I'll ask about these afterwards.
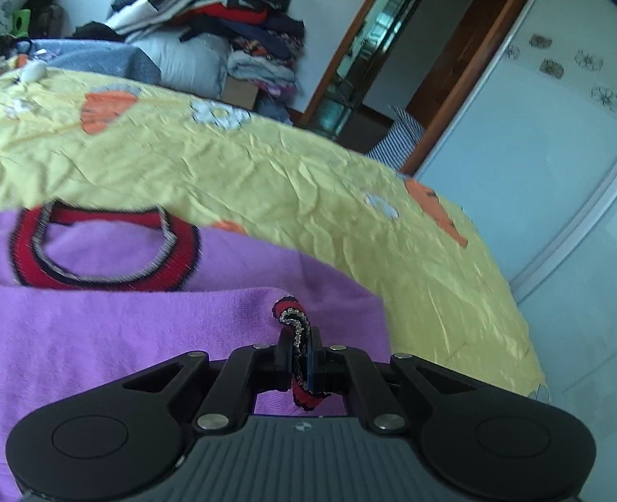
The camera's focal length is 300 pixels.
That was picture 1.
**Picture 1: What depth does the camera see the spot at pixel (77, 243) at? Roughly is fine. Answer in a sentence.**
The distance from the camera to the spot at pixel (77, 243) is 18cm.

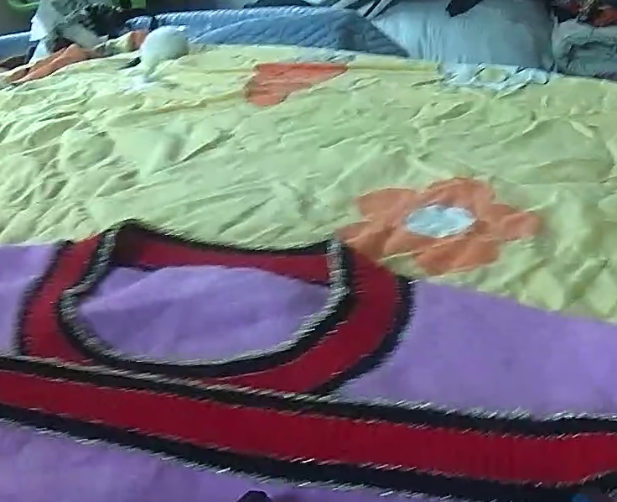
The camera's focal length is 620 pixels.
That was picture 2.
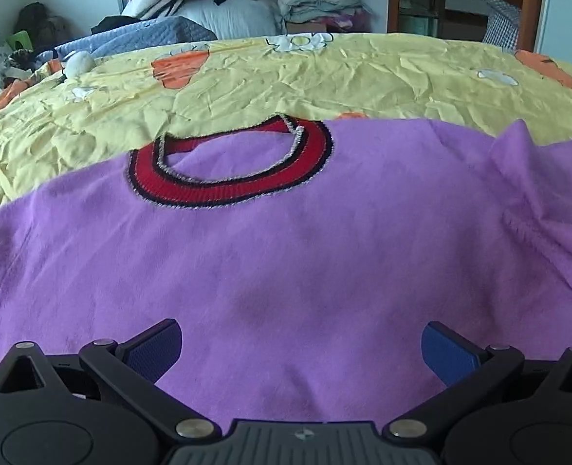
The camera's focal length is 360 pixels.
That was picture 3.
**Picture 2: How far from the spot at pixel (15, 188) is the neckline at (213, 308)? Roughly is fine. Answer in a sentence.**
The actual distance between the neckline at (213, 308) and the spot at pixel (15, 188) is close to 25cm.

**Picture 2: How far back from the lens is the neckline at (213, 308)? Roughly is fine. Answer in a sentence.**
The neckline at (213, 308) has a depth from the camera of 24cm.

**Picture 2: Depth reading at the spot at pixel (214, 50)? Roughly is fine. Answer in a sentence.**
The distance between the camera and the spot at pixel (214, 50) comes out to 76cm.

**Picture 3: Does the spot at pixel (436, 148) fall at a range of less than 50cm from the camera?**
yes

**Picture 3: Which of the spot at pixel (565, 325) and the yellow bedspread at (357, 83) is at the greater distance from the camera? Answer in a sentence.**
Comparing the yellow bedspread at (357, 83) and the spot at pixel (565, 325), the more distant object is the yellow bedspread at (357, 83).

